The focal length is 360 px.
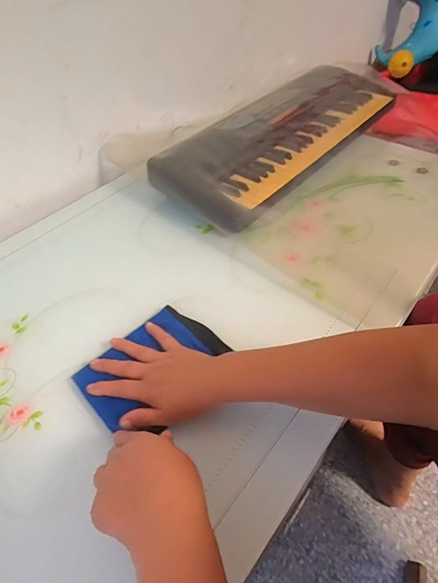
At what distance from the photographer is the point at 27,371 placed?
51.4 cm

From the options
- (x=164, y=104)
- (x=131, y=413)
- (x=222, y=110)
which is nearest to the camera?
(x=131, y=413)

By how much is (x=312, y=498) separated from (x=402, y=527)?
18.2cm

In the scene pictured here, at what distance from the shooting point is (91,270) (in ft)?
2.11

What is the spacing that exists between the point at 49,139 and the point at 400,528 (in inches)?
42.08

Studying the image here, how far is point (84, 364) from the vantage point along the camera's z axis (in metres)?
0.50

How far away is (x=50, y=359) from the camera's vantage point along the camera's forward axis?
20.70 inches

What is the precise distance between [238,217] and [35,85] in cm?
44.6

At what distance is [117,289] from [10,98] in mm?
397

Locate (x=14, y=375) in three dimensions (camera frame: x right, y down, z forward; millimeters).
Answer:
(-293, 121, 511)

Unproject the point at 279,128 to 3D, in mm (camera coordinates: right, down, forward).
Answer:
(140, -377, 824)

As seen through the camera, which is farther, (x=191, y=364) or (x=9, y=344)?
(x=9, y=344)

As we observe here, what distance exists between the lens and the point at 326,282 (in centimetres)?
58.1

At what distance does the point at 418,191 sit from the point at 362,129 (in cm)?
27.5

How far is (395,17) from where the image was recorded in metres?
1.42

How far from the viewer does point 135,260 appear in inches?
25.84

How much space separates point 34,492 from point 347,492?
2.133 ft

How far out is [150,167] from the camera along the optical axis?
2.386 ft

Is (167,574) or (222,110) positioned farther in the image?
(222,110)

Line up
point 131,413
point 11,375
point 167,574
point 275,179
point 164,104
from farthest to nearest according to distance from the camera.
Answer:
1. point 164,104
2. point 275,179
3. point 11,375
4. point 131,413
5. point 167,574

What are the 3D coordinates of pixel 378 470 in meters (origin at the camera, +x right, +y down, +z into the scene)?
(0.338, 0.380, 0.756)

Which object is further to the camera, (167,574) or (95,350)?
(95,350)

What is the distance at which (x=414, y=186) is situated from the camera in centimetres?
77.1
